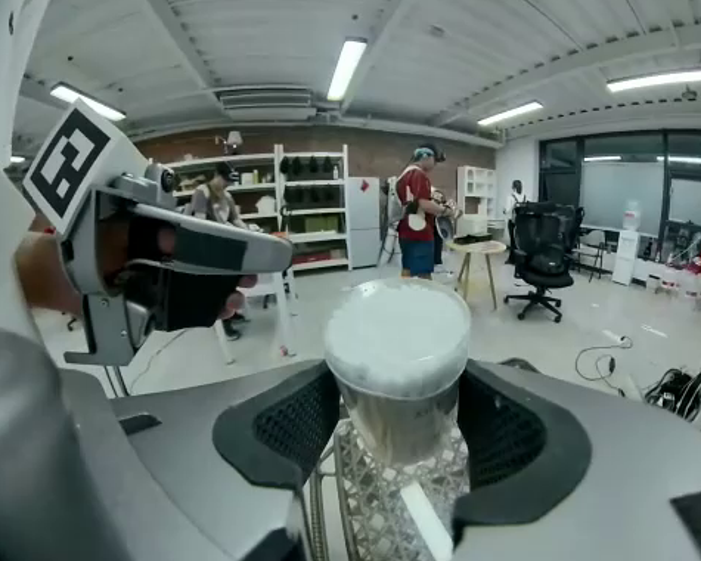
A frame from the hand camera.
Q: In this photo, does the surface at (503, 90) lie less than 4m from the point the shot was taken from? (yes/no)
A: yes
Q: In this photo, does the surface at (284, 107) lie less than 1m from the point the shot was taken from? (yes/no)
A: no
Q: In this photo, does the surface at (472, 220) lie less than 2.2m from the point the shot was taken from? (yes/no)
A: no
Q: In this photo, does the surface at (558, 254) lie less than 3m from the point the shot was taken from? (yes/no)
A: yes
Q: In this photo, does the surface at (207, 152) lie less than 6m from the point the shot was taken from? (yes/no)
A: yes
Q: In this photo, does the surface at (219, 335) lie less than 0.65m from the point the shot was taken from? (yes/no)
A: no
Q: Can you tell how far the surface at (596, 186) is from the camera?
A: Roughly 2.22m from the viewpoint.
